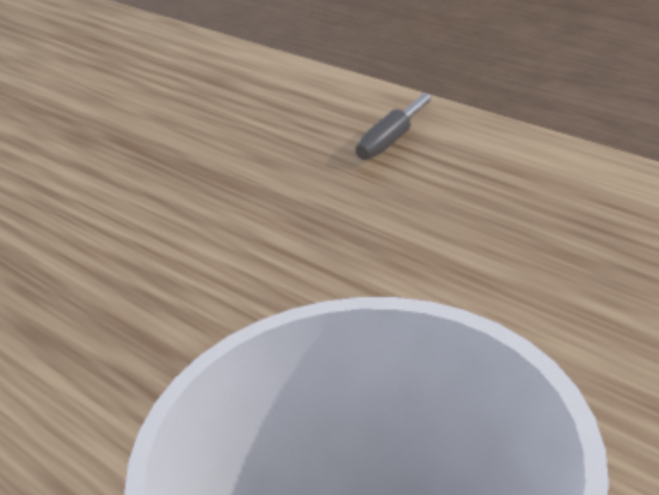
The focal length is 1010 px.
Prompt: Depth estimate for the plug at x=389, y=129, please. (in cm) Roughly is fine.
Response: 37 centimeters

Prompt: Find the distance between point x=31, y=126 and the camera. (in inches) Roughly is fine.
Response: 17 inches

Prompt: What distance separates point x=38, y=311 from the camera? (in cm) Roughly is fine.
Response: 32 centimeters

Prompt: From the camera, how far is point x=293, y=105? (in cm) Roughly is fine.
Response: 41 centimeters

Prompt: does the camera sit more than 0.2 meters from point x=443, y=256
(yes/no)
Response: Yes

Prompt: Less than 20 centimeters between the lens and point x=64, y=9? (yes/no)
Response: No

